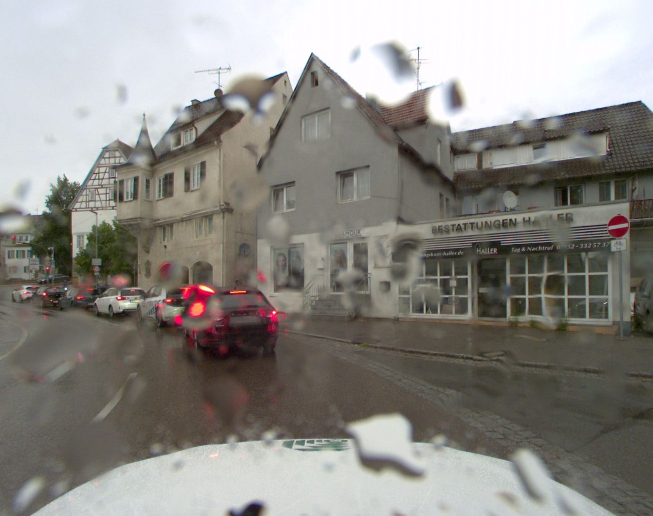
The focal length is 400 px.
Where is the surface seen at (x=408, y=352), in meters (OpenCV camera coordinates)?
(1.80, 2.07, 8.90)

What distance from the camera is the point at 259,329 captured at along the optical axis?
823cm

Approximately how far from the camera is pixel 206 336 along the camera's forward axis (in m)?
7.99

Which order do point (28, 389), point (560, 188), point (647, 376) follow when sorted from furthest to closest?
point (560, 188), point (647, 376), point (28, 389)

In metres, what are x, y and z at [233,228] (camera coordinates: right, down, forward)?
(-5.21, -1.60, 22.45)

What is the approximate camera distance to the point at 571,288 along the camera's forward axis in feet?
42.6

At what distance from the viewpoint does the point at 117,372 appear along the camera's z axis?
6.99 metres

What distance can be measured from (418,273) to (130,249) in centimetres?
2926

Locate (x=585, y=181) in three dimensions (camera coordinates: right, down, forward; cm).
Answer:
(1332, -387, 2187)

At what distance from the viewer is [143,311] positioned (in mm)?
15822

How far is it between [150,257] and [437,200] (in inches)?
732

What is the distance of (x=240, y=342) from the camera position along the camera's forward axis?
818 cm

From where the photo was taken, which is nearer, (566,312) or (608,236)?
(608,236)

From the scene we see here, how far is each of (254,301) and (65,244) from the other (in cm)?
7288

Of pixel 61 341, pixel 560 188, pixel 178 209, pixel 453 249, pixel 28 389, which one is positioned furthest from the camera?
pixel 178 209

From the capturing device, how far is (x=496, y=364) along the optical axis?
25.4ft

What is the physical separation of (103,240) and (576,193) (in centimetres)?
4251

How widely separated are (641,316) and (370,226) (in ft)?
32.1

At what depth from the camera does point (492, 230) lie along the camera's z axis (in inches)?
557

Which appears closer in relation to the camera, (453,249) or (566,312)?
(566,312)

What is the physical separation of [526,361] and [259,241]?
14.7 metres

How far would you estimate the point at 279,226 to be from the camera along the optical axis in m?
19.5

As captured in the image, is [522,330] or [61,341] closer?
[61,341]
